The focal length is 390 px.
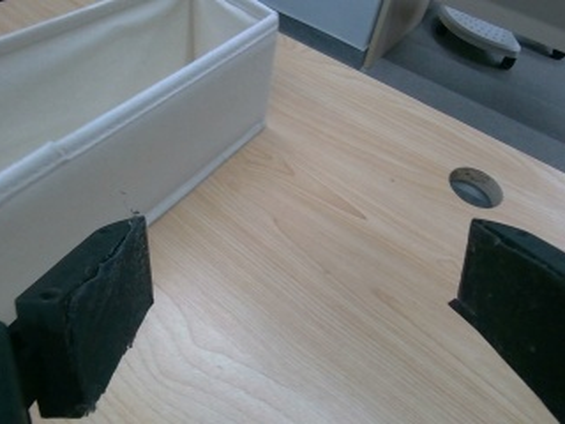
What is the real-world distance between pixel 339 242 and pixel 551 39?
1662 millimetres

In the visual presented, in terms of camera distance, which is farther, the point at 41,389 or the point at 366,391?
the point at 366,391

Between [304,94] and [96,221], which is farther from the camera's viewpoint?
[304,94]

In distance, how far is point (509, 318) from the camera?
0.263ft

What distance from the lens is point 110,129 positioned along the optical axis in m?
0.20

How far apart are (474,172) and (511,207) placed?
46 mm

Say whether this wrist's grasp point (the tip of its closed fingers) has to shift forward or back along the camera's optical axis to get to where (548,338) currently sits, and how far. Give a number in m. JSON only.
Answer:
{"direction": "back", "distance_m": 0.041}

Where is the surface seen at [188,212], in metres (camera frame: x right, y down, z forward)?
(-0.073, 0.001, 0.293)

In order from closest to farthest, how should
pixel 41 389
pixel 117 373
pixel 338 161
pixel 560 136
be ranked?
pixel 41 389
pixel 117 373
pixel 338 161
pixel 560 136

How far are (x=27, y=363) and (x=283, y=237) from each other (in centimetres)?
23.5

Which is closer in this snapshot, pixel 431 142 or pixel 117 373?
pixel 117 373

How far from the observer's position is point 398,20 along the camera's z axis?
157.1 cm

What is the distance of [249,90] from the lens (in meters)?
0.30

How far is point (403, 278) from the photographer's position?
28.5 cm

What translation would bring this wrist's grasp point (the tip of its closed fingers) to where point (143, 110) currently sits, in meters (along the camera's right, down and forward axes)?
(-0.084, -0.064, 0.101)

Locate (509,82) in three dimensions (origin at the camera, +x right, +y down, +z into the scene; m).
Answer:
(0.963, -0.552, 1.647)

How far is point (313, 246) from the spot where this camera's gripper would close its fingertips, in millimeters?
180

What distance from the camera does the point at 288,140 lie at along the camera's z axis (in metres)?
0.36

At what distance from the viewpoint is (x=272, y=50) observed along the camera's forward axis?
30.1 cm

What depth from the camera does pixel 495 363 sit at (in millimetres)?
255

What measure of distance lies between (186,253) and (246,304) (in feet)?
0.19

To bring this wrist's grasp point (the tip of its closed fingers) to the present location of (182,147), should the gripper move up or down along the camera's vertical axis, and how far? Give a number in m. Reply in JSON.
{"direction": "up", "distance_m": 0.051}

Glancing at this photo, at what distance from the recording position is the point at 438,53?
1714 mm

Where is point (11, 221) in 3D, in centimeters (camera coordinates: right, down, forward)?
(-12.8, 0.5, 17.7)

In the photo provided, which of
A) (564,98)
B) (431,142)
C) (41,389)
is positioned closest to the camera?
(41,389)

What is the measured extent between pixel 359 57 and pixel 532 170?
4.247 ft

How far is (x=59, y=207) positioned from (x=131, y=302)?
0.14 m
